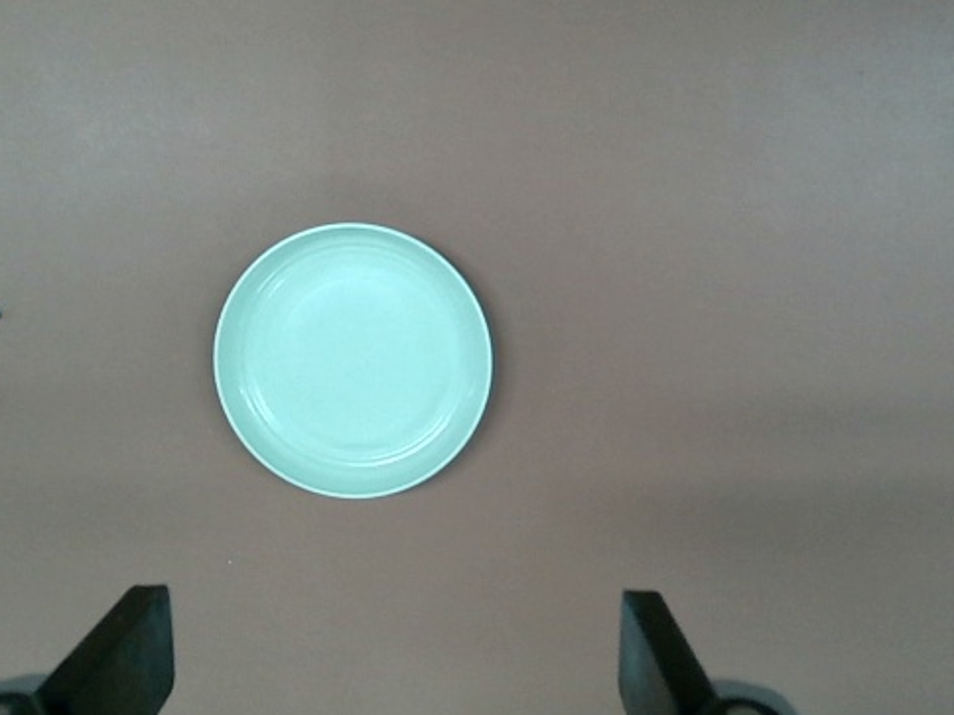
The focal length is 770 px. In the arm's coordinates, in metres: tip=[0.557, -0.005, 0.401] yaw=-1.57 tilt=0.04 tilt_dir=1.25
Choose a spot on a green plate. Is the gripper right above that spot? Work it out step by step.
Green plate: at (351, 347)
Where the gripper would land: (457, 356)
Error right in the image ~ -0.077 m
Error up in the image ~ 0.007 m
Image right, in the arm's axes = (cos(yaw), sin(yaw)) = (cos(-1.57), sin(-1.57)) = (0.001, -1.000)
Image up, in the arm's axes = (-sin(yaw), cos(yaw)) = (1.000, 0.001)
Move = error right * image right + error up * image up = -0.077 * (0.001, -1.000) + 0.007 * (1.000, 0.001) = (0.007, 0.077) m
Target = tip + move = (0.557, -0.005) + (0.007, 0.077) = (0.564, 0.072) m
Length of the move = sqrt(0.007**2 + 0.077**2) = 0.077 m
Lined up (within 0.02 m)? 0.077 >= 0.02, so no
